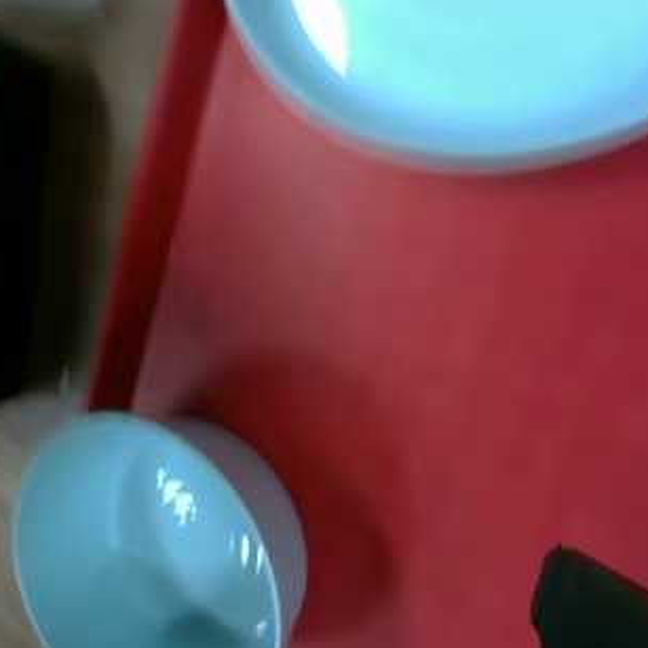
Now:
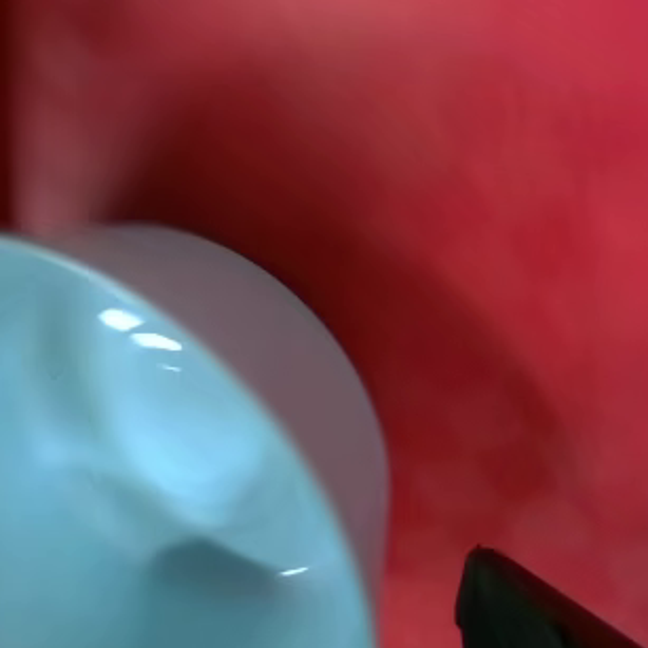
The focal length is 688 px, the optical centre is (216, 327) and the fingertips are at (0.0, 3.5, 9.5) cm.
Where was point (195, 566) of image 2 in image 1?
[192, 630]
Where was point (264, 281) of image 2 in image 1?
[261, 461]
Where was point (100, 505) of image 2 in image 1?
[140, 584]
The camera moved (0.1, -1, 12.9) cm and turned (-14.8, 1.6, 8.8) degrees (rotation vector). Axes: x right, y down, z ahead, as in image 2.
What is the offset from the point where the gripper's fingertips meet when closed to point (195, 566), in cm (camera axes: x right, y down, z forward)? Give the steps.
In image 1: (192, 630)
Lens distortion: small
Without the rotation = (192, 630) rotated by (14.8, -1.6, -8.8) degrees = (205, 438)
Shift in y = 438 − 566 = -128 px
Pixels from centre = 438 − 327 = 111 px
Depth = (focal length × move down − pixels from centre × move ahead) ÷ shift = (688 × (-1) − 111 × 12.9) ÷ (-128) = (-688 − 1431.9) ÷ (-128) = -2119.9 ÷ (-128) = 16.6 cm
Right of the camera = (x − centre x) × depth ÷ focal length = (195 − 216) × 16.6 ÷ 688 = -0.5 cm
Down from the camera = (y − centre y) × depth ÷ focal length = (566 − 327) × 16.6 ÷ 688 = 5.8 cm
Offset = (right, down, depth) − fingertips = (-0.5, 5.8, 16.6) − (0.0, 3.5, 9.5) = (-0.5, 2.3, 7.1) cm
Between the fingers? no
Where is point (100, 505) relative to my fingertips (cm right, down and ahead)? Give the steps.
In image 1: (140, 584)
Lens distortion: small
Without the rotation = (140, 584) rotated by (14.8, -1.6, -8.8) degrees = (150, 406)
Shift in y = 406 − 505 = -99 px
Pixels from centre = 406 − 327 = 79 px
Depth = (focal length × move down − pixels from centre × move ahead) ÷ shift = (688 × (-1) − 79 × 12.9) ÷ (-99) = (-688 − 1019.1) ÷ (-99) = -1707.1 ÷ (-99) = 17.2 cm
Right of the camera = (x − centre x) × depth ÷ focal length = (100 − 216) × 17.2 ÷ 688 = -2.9 cm
Down from the camera = (y − centre y) × depth ÷ focal length = (505 − 327) × 17.2 ÷ 688 = 4.5 cm
Offset = (right, down, depth) − fingertips = (-2.9, 4.5, 17.2) − (0.0, 3.5, 9.5) = (-2.9, 1.0, 7.7) cm
Between the fingers? no
